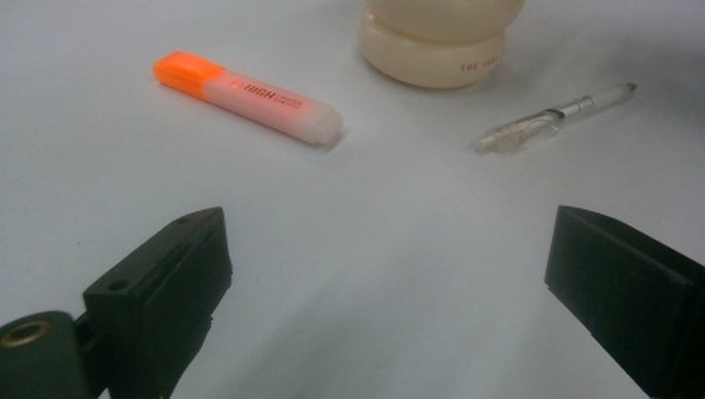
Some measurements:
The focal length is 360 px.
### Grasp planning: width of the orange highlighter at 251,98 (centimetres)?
2.3cm

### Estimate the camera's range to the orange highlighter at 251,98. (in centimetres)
20.0cm

